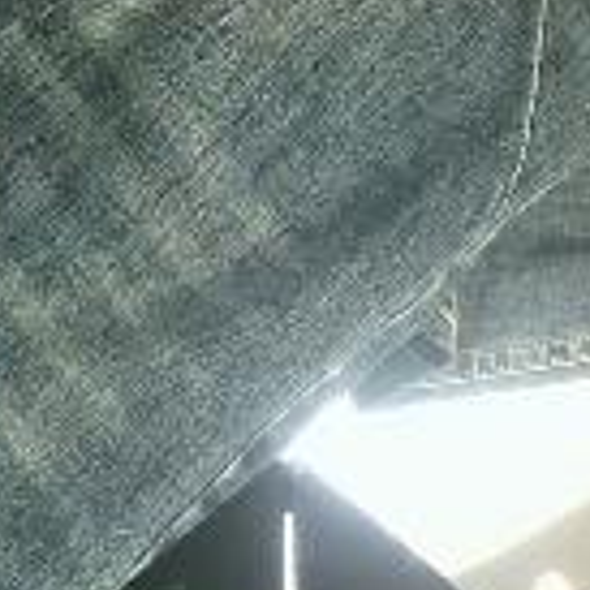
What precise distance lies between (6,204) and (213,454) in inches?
3.39

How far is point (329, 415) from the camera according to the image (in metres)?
0.318

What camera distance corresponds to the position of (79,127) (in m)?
0.277

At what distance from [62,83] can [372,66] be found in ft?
0.293

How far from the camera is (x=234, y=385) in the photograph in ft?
0.905

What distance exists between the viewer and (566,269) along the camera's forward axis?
1.126ft

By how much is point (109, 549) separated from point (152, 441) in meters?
0.030

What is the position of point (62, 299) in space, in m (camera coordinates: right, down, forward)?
(-0.062, 0.001, 0.275)

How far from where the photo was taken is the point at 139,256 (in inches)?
11.06

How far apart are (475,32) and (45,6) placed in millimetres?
127

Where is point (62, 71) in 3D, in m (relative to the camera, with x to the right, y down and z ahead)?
(-0.062, -0.060, 0.275)

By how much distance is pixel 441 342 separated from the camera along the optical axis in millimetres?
309

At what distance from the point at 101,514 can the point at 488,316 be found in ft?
0.451

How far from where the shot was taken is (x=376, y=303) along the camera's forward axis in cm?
28.8

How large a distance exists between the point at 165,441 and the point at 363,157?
99mm

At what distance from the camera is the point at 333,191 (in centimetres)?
29.6

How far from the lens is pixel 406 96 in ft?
1.003

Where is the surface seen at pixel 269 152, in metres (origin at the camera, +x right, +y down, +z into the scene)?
(-0.007, -0.040, 0.292)
